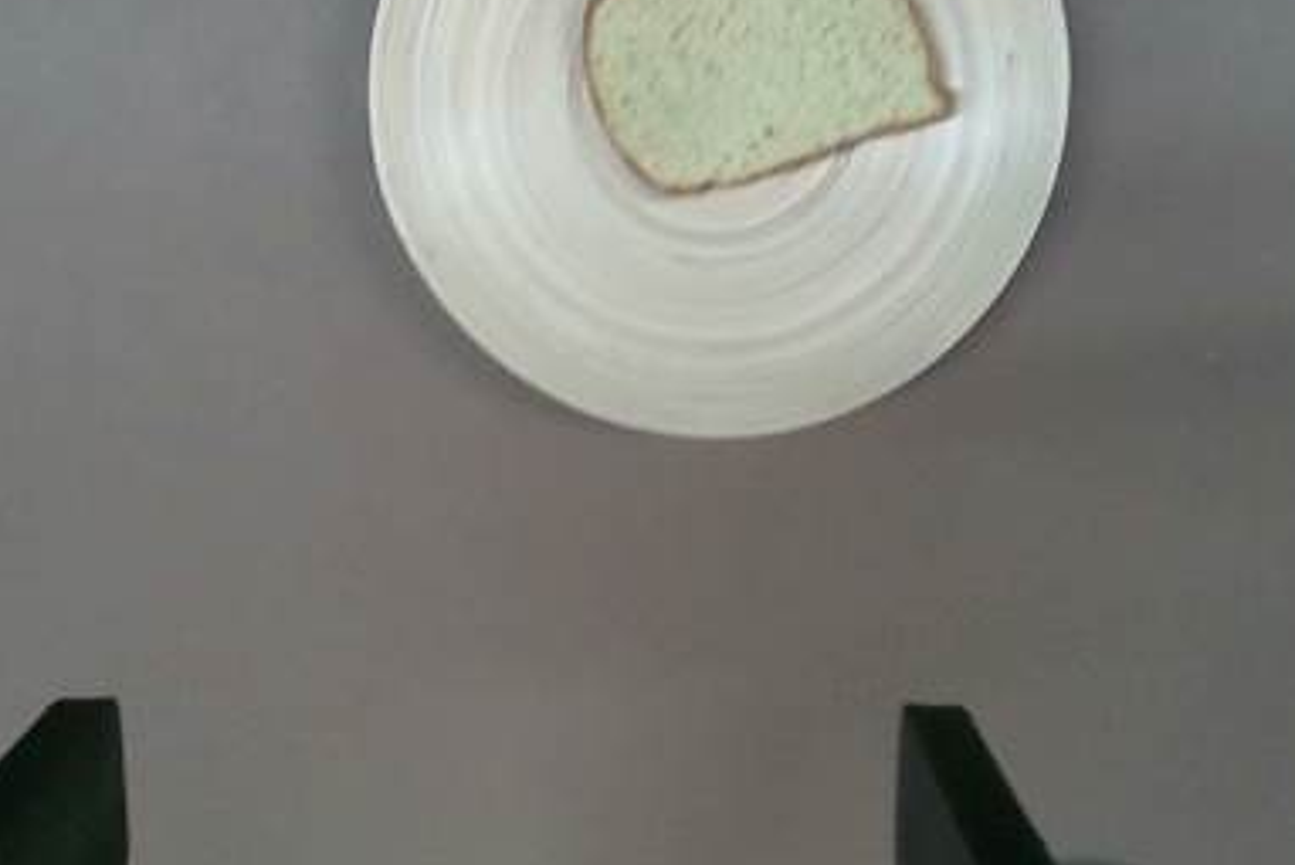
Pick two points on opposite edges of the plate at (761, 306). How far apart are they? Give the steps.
Actual span ≈ 30.5 cm
Edges: (371, 86), (1066, 86)
Span in pixels = 1066 - 371 = 695 px
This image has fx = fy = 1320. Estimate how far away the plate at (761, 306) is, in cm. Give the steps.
Distance from the camera = focal length × actual span / span in pixels = 1320 × 30.5 / 695 = 57.9 cm
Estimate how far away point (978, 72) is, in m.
0.573
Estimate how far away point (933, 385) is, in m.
0.624
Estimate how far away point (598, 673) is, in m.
0.652
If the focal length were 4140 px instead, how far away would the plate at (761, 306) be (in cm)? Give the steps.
Distance from the camera = focal length × actual span / span in pixels = 4140 × 30.5 / 695 = 181.7 cm
